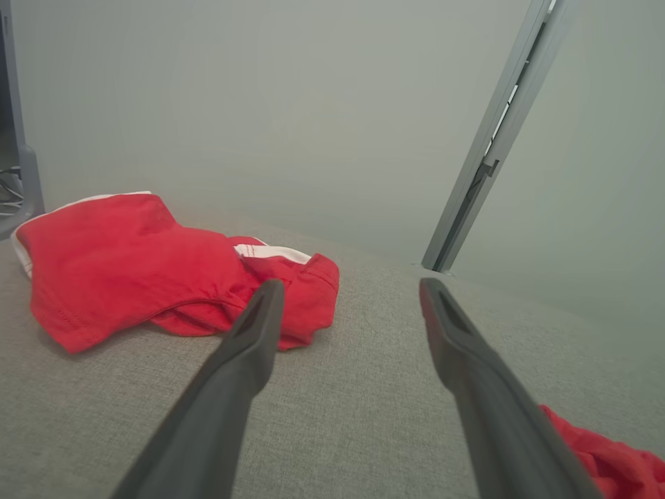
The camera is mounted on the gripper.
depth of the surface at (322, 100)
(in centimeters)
66.5 centimeters
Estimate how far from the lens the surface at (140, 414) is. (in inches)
7.8 inches
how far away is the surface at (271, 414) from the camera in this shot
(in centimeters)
21.2 centimeters
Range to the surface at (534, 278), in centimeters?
74.3 centimeters
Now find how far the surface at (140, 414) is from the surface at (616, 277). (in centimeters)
89.6 centimeters
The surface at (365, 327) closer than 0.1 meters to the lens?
no
